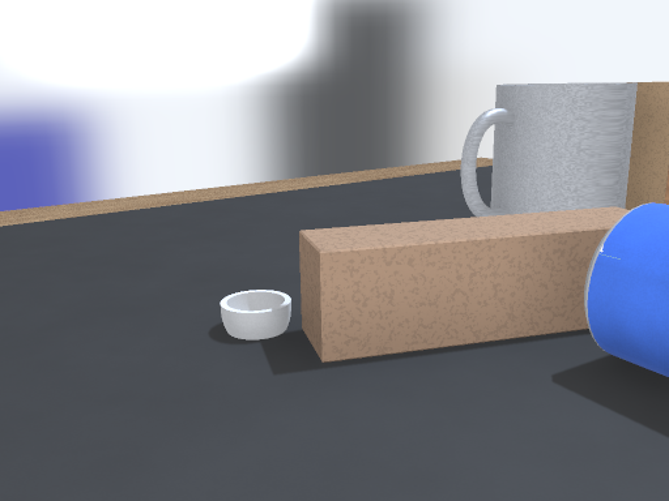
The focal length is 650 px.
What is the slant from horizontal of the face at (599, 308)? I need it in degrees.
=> Approx. 83°
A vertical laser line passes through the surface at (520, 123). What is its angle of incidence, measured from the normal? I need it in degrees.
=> Approx. 88°
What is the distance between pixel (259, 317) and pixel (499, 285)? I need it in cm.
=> Approx. 10.9 centimetres
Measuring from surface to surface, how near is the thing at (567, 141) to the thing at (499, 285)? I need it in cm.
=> Approx. 7.1 centimetres
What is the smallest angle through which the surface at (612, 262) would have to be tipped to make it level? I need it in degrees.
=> Approx. 64°
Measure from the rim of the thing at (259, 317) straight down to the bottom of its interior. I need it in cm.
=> Approx. 1.1 centimetres
